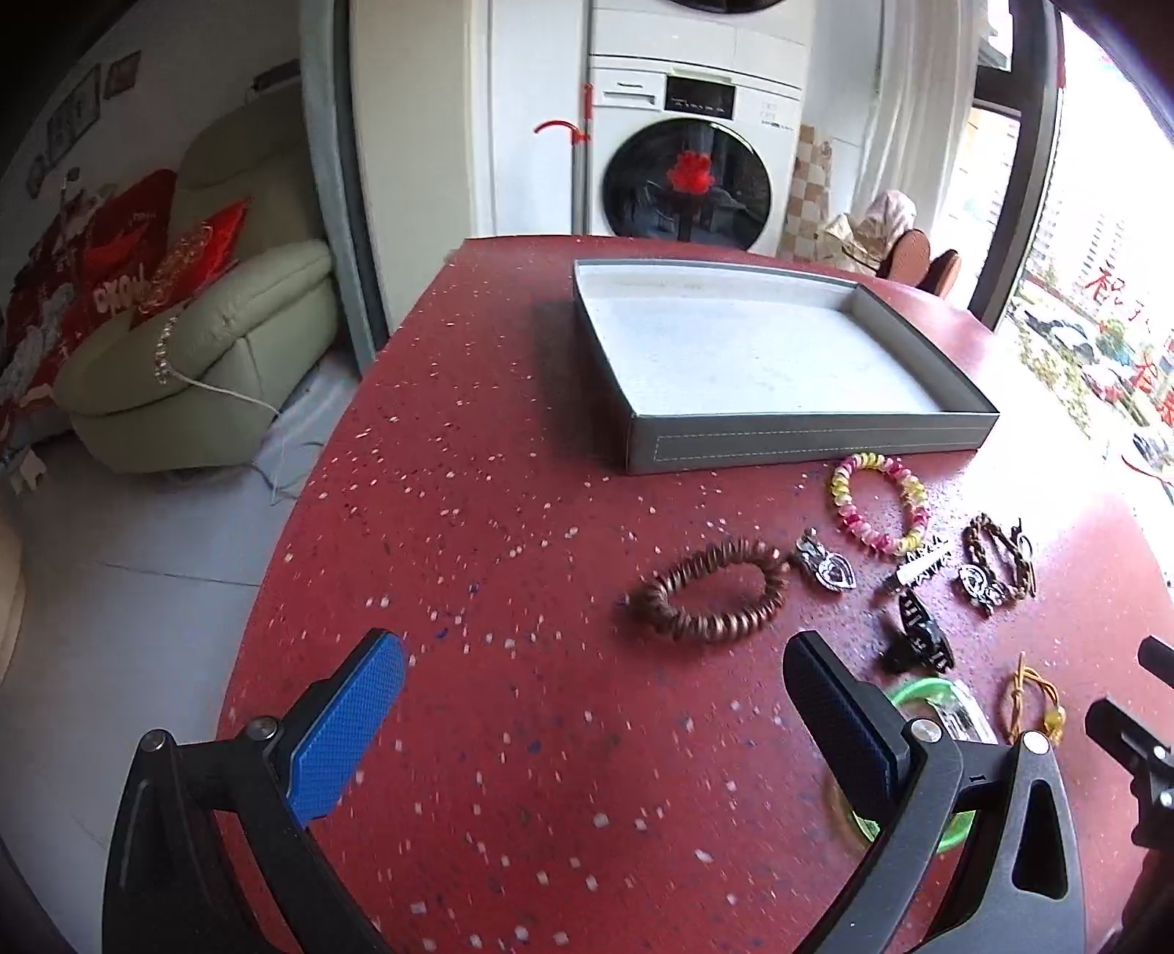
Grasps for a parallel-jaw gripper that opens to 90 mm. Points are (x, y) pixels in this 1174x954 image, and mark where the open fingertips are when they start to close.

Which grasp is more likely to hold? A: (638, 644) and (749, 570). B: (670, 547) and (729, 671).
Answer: B

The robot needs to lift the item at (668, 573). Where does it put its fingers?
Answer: [[690, 545], [737, 663]]

